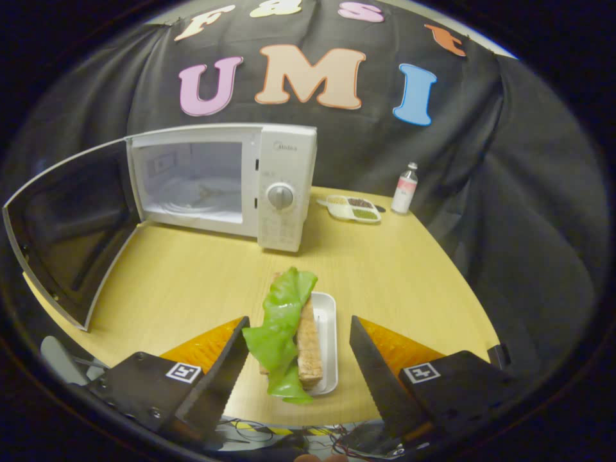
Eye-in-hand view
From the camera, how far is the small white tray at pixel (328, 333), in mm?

249 mm

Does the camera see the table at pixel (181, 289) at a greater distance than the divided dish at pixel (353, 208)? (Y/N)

N

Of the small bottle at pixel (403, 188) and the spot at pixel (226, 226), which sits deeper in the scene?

The small bottle at pixel (403, 188)

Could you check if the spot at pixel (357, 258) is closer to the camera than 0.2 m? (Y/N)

N

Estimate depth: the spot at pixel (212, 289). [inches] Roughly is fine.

12 in

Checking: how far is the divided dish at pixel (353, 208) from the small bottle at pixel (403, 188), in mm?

196 mm

